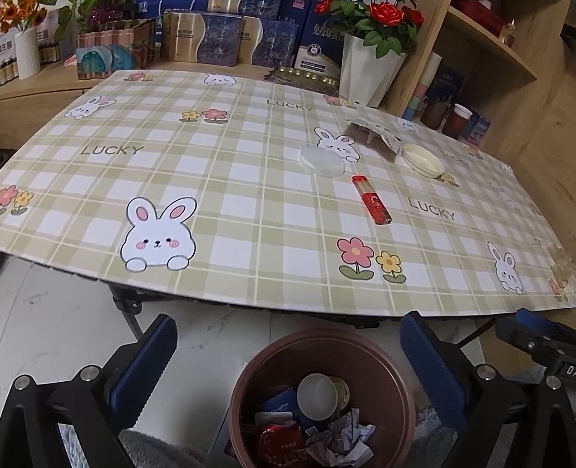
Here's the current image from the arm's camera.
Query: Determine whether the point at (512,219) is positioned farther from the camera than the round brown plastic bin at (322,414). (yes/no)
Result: yes
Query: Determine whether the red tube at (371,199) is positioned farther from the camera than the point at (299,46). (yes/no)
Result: no
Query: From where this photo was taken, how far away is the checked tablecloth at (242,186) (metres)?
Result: approximately 0.312 metres
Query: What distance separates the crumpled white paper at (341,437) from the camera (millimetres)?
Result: approximately 346 millimetres
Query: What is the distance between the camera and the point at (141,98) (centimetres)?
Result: approximately 42.1 centimetres
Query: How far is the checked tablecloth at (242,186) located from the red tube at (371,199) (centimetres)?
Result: approximately 16.2 centimetres
